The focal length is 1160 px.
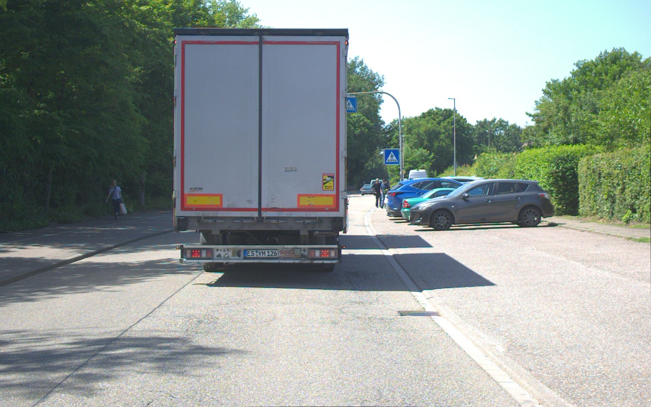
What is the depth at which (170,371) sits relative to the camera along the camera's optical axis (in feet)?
30.6

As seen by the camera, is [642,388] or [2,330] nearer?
[642,388]

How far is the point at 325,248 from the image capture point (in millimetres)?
16880

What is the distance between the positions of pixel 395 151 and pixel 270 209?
42.9m

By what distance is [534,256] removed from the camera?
74.2ft

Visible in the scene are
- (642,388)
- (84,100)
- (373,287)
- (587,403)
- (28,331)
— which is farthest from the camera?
(84,100)

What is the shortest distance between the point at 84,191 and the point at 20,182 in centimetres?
603

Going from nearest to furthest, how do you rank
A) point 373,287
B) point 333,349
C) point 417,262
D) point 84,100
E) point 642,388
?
point 642,388 < point 333,349 < point 373,287 < point 417,262 < point 84,100

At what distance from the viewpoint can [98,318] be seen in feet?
43.6

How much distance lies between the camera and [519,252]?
23906 millimetres

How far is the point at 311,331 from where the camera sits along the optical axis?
12222 millimetres

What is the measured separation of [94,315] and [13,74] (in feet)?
84.8

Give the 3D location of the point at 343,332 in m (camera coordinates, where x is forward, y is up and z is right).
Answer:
(12.19, -1.39, 0.21)

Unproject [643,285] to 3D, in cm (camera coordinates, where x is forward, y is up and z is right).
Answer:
(1622, -119, 447)

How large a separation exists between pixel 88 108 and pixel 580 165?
61.0ft

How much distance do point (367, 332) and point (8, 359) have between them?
12.6ft

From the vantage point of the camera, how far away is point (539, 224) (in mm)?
34718

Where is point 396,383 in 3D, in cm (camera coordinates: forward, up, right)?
(897, -141, 56)

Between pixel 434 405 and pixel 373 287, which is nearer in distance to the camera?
pixel 434 405

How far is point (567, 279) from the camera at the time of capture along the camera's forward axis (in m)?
17.6

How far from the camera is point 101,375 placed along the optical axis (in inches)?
359

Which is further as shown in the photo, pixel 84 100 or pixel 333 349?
pixel 84 100

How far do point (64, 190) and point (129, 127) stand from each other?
11.6ft
